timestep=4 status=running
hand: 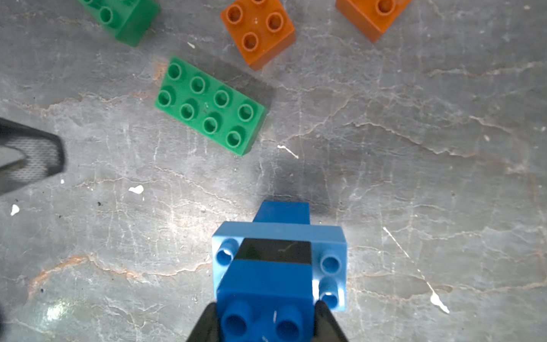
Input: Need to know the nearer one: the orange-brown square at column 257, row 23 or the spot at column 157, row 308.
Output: orange-brown square at column 257, row 23
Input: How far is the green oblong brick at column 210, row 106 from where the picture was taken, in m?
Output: 0.152
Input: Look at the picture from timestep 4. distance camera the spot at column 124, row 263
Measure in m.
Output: 0.201
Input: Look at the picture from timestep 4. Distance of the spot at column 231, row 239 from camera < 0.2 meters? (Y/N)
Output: Y
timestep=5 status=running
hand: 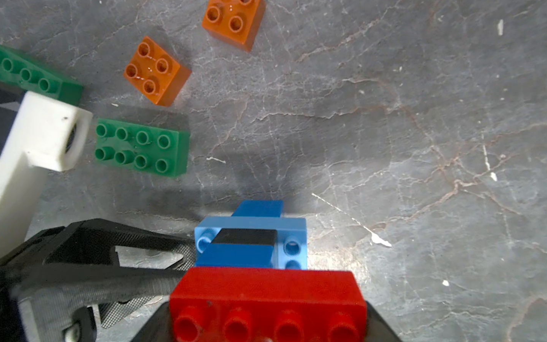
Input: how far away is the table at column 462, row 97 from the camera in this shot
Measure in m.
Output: 0.174
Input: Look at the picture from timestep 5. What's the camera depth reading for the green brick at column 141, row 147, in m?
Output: 0.183
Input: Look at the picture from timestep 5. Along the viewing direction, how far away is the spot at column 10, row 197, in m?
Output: 0.114
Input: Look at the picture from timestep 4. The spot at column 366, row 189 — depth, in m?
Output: 0.167
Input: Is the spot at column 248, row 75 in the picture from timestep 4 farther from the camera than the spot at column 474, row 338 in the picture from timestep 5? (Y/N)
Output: N
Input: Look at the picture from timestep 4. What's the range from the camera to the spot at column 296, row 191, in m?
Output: 0.173
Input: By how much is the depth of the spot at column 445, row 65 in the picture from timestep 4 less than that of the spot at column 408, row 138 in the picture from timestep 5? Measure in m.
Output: 0.031
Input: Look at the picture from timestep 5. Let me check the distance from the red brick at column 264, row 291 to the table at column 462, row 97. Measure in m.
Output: 0.177
